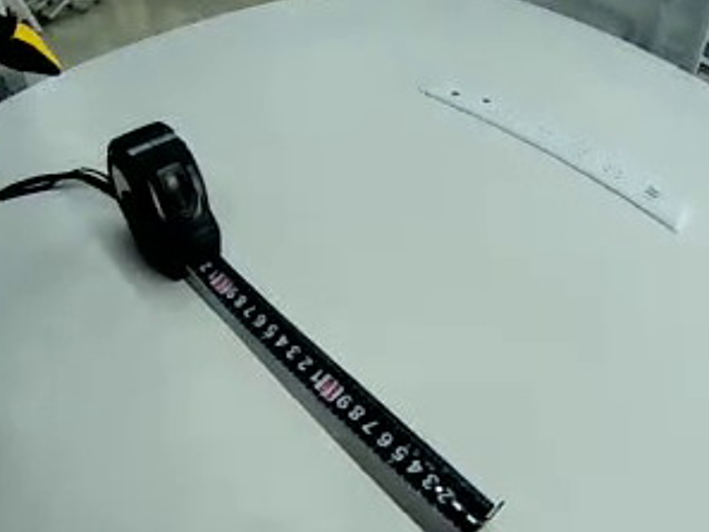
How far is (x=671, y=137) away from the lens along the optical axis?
1.746 ft

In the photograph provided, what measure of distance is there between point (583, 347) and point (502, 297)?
6.2cm

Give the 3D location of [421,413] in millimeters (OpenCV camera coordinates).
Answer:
(36, 76, 253)

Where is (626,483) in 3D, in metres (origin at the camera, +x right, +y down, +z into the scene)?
(0.151, 0.110, 0.227)

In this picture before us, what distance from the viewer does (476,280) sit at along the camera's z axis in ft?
1.069

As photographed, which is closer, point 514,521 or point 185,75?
point 514,521

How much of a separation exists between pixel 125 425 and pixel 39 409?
0.191 ft

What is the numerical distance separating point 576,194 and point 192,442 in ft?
1.182

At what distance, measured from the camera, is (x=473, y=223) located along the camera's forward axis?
368mm

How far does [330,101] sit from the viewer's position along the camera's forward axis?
19.73 inches

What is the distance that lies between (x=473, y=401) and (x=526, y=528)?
7.4cm

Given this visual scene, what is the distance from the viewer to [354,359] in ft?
0.906

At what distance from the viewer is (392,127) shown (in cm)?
46.6

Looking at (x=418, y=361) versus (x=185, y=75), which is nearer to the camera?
(x=418, y=361)

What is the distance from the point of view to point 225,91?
52.2 cm

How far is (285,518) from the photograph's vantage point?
20.9 cm

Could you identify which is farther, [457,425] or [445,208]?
[445,208]

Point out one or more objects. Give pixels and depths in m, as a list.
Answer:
- blade (333, 397): 0.247 m
